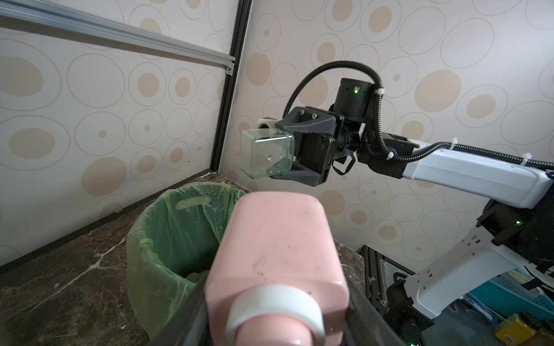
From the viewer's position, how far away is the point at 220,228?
15.44 inches

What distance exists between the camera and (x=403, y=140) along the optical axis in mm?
325

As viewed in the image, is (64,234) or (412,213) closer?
(64,234)

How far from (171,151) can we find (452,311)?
106.4 cm

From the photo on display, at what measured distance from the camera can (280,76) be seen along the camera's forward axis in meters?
0.706

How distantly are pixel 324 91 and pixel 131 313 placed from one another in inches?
29.08

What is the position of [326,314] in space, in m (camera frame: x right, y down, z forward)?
(0.019, 0.048, 0.070)

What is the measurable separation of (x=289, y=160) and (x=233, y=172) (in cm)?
70.6

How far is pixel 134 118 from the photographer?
512mm

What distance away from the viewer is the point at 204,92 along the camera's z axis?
696 mm

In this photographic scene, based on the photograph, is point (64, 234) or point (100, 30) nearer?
point (100, 30)

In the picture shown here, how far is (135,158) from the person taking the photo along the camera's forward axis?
22.14 inches

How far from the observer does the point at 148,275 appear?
212mm

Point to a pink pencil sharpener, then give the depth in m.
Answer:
[275,248], 0.077 m

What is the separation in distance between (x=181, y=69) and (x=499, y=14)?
82.4cm

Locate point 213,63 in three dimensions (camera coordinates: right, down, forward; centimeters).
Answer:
(-21.3, -35.7, 67.8)

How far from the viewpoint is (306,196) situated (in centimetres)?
10.8
